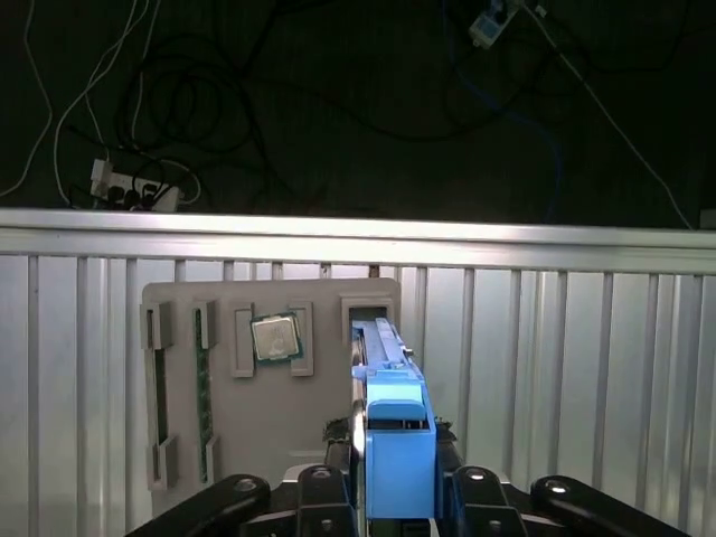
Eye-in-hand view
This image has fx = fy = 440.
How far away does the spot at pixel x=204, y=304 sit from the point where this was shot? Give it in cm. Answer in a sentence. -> The spot at pixel x=204, y=304 sits 33.3 cm from the camera.
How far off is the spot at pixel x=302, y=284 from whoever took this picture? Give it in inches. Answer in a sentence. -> From the viewpoint of this photo, the spot at pixel x=302, y=284 is 14.1 in away.
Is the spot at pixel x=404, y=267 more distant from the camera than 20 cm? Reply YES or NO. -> YES
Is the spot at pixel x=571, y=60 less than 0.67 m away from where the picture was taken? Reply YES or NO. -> NO
